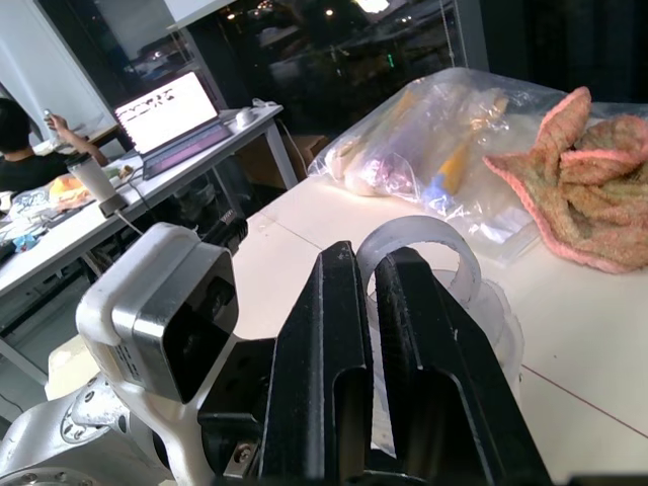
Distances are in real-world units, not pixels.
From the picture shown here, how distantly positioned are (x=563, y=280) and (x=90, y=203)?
1.453 metres

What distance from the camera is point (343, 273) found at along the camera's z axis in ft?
0.260

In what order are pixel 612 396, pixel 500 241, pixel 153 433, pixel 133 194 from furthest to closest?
pixel 133 194 → pixel 500 241 → pixel 612 396 → pixel 153 433

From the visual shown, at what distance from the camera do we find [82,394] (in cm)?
18.4

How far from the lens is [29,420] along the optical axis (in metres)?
0.179

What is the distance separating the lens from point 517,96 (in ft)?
1.970

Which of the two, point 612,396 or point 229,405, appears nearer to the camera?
point 229,405

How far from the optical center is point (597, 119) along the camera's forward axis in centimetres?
48.8

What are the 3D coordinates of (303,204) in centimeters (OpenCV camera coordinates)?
(-2.8, -6.1, 68.1)

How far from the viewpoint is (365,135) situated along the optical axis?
2.134 feet

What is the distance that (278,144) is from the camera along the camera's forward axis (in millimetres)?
1575

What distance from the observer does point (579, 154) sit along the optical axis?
414mm

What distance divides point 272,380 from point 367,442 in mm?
19

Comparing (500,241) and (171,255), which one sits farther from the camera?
(500,241)

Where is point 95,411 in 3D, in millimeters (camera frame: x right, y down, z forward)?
(-98, 75, 173)

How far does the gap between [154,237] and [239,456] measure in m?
0.080

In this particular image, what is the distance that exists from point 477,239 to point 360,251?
1.267ft

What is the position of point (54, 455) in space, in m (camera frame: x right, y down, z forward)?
(-0.107, 0.087, 0.160)

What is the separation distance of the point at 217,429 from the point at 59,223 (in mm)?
1471

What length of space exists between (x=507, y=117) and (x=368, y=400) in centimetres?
60.5

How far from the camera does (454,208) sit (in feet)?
1.583

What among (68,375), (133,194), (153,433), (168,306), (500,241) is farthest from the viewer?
(133,194)

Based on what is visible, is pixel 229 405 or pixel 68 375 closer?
pixel 229 405
